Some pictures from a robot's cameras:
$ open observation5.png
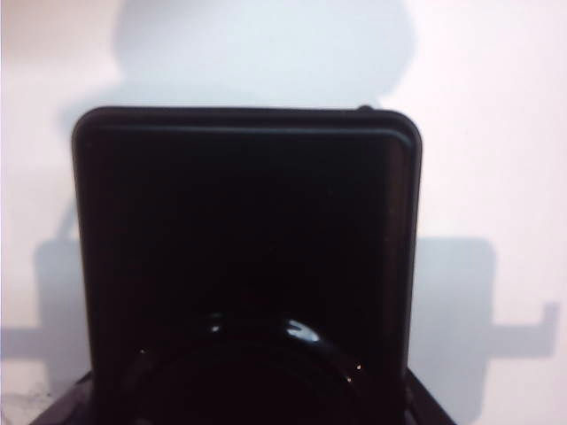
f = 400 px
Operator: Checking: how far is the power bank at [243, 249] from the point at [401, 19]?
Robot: Around 81 mm.
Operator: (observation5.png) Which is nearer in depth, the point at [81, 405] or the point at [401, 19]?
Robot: The point at [81, 405].
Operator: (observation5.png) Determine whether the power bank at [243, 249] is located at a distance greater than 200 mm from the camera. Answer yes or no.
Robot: No.
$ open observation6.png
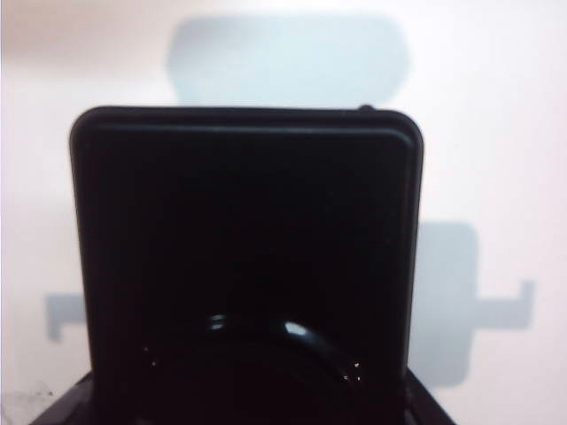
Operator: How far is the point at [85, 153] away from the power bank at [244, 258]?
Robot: Around 37 mm.
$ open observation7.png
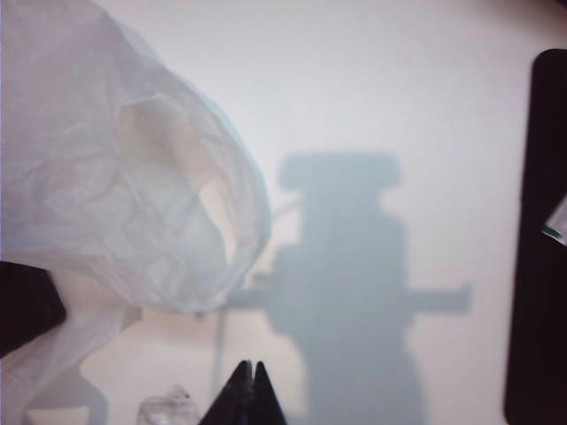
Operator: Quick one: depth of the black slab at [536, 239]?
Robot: Around 294 mm.
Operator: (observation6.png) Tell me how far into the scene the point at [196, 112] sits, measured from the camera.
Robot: Around 80 mm.
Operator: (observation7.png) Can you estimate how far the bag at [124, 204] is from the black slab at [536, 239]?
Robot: Around 309 mm.
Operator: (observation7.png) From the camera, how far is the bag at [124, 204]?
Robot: Around 313 mm.
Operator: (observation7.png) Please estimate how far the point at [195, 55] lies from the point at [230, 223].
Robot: Around 137 mm.
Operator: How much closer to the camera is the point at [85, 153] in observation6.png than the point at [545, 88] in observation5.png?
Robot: 39 mm.
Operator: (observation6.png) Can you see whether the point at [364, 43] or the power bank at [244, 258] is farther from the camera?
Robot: The point at [364, 43].
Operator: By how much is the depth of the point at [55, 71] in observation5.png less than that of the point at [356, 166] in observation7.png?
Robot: 192 mm.
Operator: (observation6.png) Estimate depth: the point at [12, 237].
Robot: Around 155 mm.
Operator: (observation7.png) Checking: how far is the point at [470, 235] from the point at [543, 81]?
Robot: Around 129 mm.
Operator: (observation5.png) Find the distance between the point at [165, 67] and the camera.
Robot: Around 115 mm.
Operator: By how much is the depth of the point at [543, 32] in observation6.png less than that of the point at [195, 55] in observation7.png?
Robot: 179 mm.
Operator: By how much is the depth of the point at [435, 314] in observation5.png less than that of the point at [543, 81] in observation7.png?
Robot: 175 mm.
